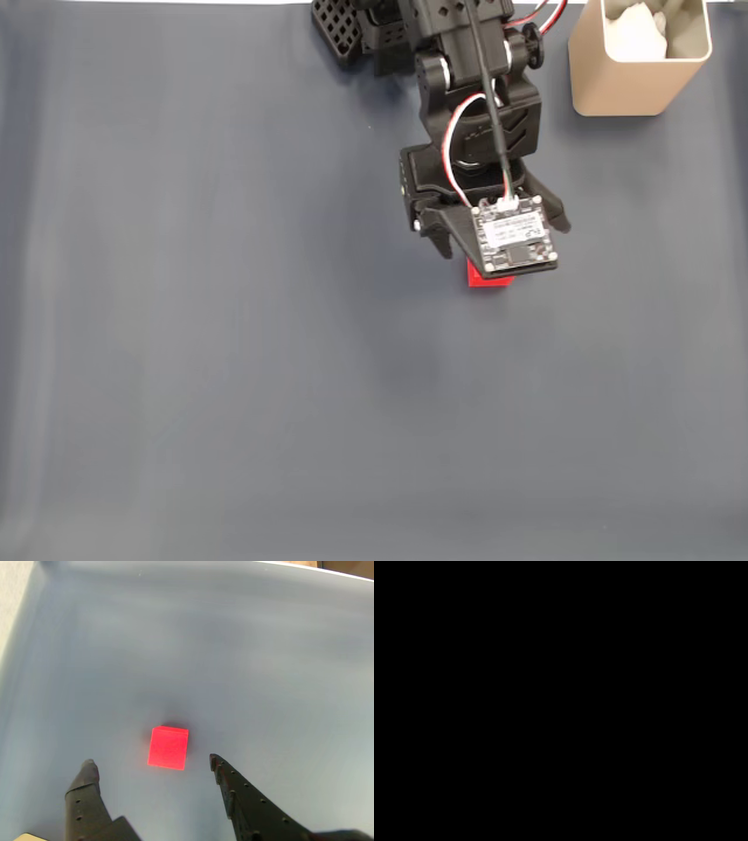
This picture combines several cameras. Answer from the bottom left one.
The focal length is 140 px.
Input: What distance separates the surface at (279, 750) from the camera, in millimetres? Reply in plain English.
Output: In camera coordinates, the surface at (279, 750) has a depth of 154 mm.
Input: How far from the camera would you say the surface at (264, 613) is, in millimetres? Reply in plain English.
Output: The estimated depth of the surface at (264, 613) from the camera is 160 mm.
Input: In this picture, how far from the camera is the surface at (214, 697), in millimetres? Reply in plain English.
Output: Seen from the camera, the surface at (214, 697) lies at a depth of 157 mm.
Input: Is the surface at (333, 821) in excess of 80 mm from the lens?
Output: Yes
